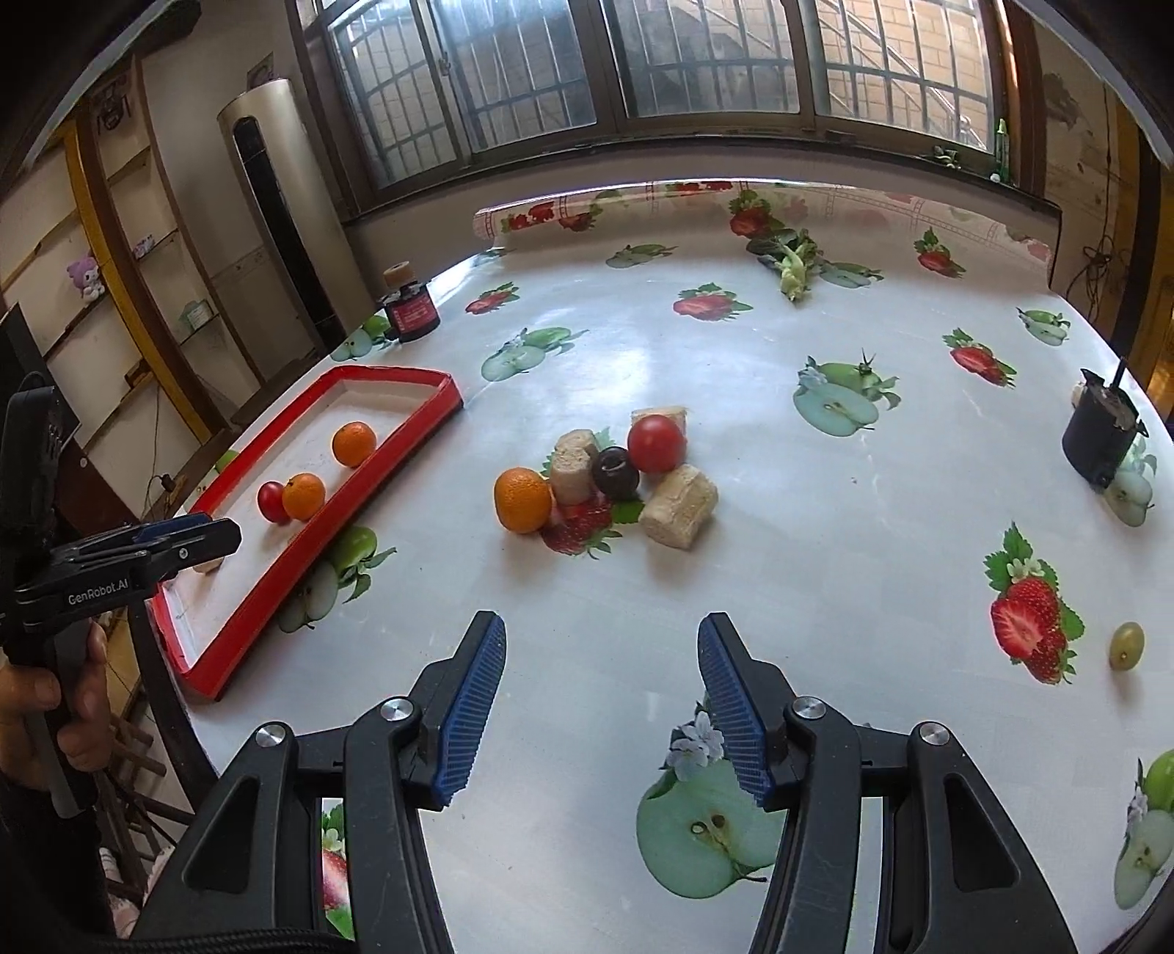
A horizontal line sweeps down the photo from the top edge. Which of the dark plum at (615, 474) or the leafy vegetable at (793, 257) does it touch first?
the leafy vegetable
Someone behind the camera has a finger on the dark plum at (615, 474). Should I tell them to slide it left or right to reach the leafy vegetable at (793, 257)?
right
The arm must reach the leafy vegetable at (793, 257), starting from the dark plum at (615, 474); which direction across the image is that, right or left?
right
